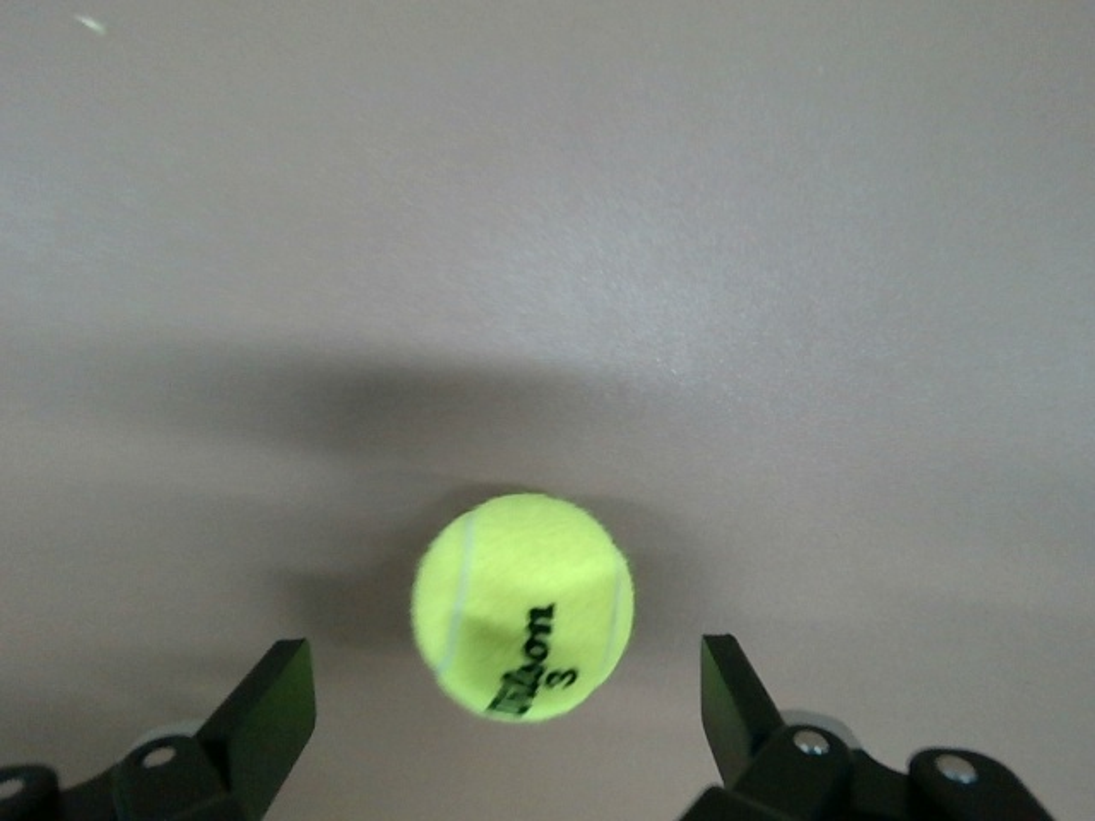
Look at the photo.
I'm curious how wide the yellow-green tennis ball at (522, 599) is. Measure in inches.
About 2.7in.
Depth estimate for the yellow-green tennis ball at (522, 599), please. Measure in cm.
About 18.9cm.
